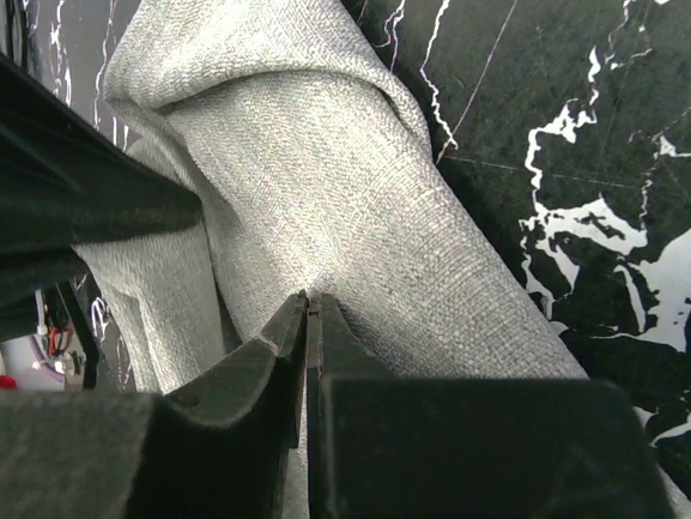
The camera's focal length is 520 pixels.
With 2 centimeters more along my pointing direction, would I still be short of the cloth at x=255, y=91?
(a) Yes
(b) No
(a) Yes
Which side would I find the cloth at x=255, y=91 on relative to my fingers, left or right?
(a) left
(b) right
(a) left
